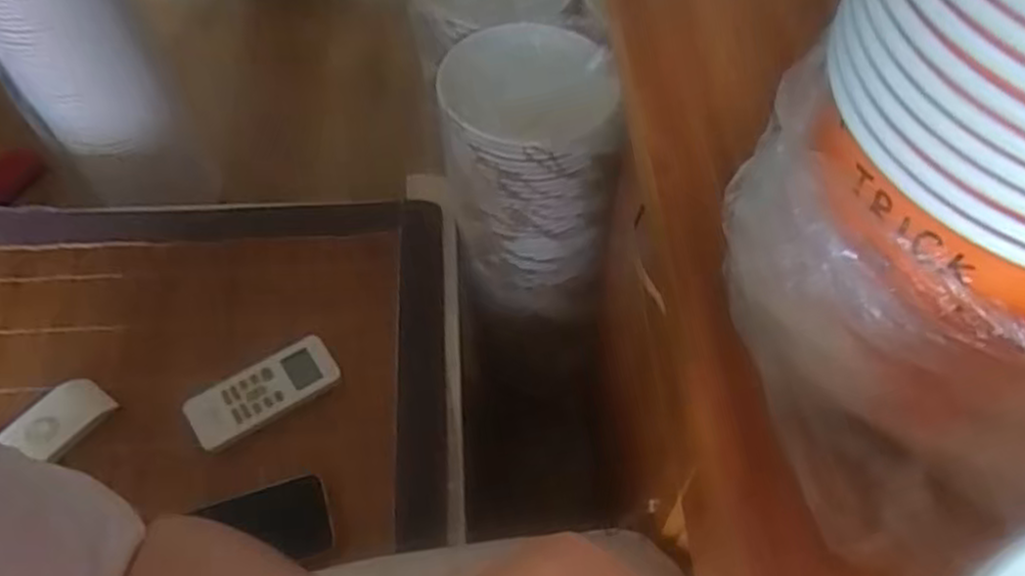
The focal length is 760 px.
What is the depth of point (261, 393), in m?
0.681
